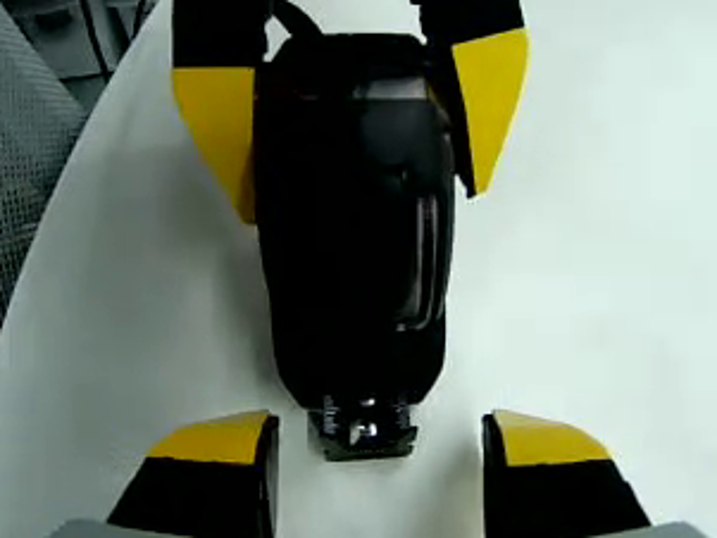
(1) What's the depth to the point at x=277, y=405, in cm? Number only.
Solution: 14.6
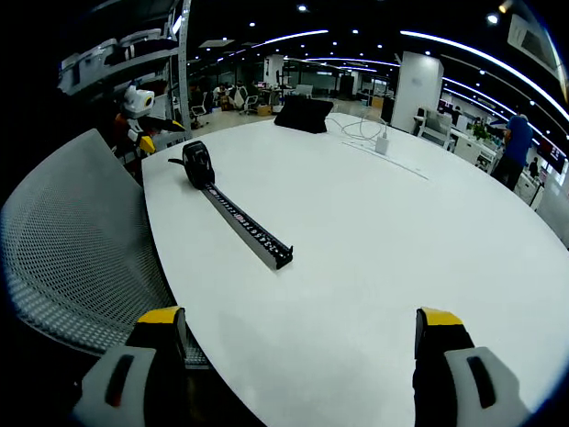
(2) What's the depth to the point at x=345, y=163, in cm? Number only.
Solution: 45.9
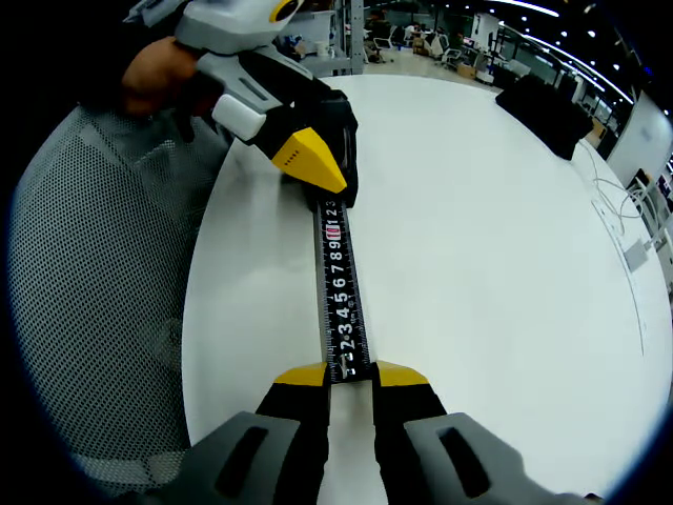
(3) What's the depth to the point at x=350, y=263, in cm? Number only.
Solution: 14.4
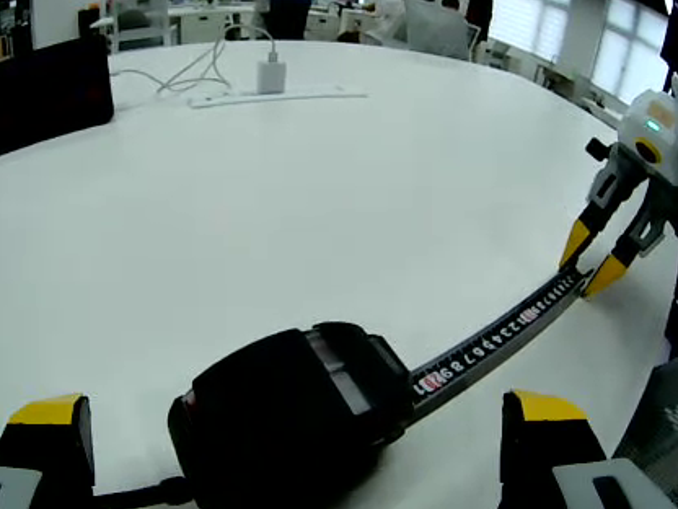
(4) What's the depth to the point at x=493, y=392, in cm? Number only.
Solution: 18.1
